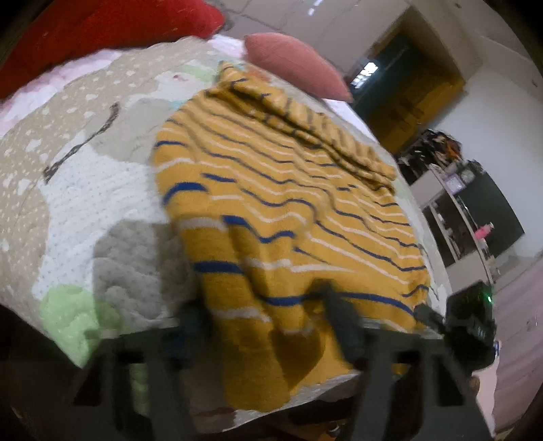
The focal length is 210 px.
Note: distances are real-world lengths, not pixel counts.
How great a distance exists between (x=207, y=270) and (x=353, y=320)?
6.9 cm

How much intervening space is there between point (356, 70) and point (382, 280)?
2338 mm

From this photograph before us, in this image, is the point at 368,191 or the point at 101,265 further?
the point at 368,191

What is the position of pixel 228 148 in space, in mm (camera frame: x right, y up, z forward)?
(-36, 72, 178)

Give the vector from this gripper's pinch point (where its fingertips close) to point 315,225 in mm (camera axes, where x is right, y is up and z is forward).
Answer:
(39, 37, 39)

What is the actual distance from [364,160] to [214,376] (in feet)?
1.20

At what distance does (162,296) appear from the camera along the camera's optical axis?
9.1 cm

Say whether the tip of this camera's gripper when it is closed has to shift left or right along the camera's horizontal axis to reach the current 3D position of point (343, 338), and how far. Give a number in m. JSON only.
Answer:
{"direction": "right", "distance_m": 0.032}

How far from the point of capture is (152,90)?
17.9 cm

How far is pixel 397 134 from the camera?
7.165ft

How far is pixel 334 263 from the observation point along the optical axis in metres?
0.15

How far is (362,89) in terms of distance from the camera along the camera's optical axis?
245.1cm

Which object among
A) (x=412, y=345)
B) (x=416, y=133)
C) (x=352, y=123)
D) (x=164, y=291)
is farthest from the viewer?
(x=416, y=133)

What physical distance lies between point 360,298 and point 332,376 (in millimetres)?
59

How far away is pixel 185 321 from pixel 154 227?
2.14 inches

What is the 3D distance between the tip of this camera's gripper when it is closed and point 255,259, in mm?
36

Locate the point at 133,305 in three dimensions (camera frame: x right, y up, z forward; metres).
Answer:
(-0.067, -0.038, 0.082)

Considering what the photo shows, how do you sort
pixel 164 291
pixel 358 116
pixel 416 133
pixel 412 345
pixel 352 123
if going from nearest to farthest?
pixel 412 345 < pixel 164 291 < pixel 352 123 < pixel 416 133 < pixel 358 116

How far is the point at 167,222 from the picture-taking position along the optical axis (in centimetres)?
10.8

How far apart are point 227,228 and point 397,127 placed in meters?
3.07

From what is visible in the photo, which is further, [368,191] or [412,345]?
[368,191]

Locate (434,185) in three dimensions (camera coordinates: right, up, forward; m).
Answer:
(1.450, 0.370, 1.374)

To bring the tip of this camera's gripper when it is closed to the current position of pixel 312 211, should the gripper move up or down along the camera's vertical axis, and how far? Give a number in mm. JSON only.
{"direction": "up", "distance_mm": 47}

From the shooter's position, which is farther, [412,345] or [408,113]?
[408,113]

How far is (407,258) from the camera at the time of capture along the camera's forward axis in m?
0.24

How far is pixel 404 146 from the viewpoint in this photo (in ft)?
6.74

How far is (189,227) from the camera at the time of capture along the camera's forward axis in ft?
0.29
